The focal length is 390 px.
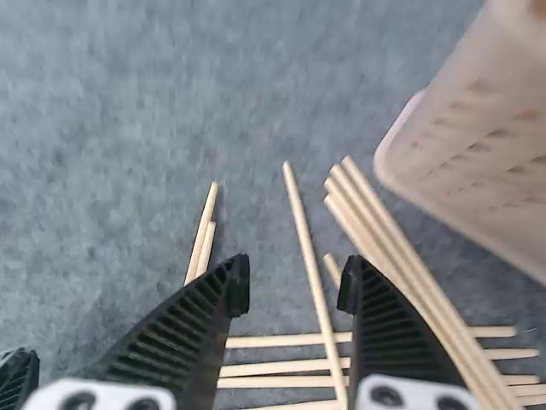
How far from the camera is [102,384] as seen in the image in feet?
0.25

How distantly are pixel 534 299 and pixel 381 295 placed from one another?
0.17 m

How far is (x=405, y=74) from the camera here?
0.811 ft

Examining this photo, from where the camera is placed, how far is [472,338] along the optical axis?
0.733 ft

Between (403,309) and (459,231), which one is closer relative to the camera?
(403,309)

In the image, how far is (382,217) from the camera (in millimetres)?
236

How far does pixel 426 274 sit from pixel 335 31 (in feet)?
0.54

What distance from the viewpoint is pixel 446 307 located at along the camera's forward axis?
0.23 m

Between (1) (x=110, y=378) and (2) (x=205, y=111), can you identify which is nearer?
(1) (x=110, y=378)

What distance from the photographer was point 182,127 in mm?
259

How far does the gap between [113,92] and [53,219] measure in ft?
0.31

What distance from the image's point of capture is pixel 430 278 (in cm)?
22.9

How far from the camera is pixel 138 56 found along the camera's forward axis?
26.7 centimetres

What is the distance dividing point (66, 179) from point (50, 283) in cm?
6.8

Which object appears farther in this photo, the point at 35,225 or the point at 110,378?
the point at 35,225

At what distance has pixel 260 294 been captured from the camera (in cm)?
24.0

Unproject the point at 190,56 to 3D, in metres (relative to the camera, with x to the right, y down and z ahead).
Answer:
(-0.053, -0.098, 0.263)

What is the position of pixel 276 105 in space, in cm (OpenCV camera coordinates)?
(0.5, -6.3, 25.4)

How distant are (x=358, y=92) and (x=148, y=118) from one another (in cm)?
14.0

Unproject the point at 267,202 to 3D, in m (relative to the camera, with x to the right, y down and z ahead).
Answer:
(-0.001, 0.001, 0.248)

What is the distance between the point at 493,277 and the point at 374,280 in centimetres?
15.4
